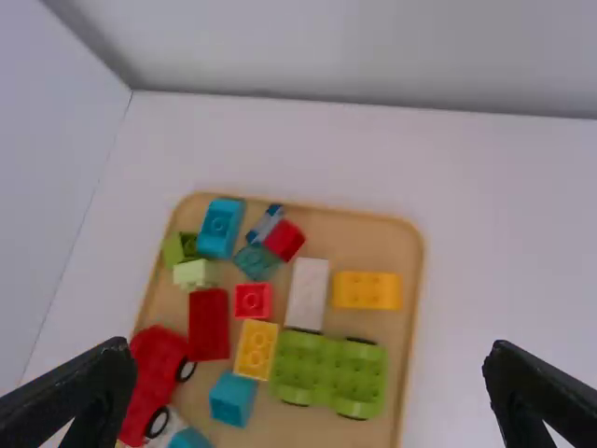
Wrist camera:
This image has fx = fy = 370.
Q: Would you say the yellow-orange brick @ column 256, row 349 is wider than 63 millimeters? Reply YES or NO.
A: NO.
Q: Width of the yellow brick @ column 367, row 290 please. Give it in mm.
A: 32 millimeters
Q: Actual length of the yellow brick @ column 367, row 290, please. Give it in mm.
A: Roughly 63 millimeters at its longest.
Q: What's the overall length of the yellow-orange brick @ column 256, row 349 (mm)?
A: close to 49 millimeters
Q: Estimate the real-world distance between the yellow brick @ column 367, row 290 and the wooden tray @ column 407, row 281. Give it in mm.
A: 42 millimeters
Q: distance from camera to the yellow-orange brick @ column 256, row 349 (mm)?
A: I'd estimate 321 millimeters.
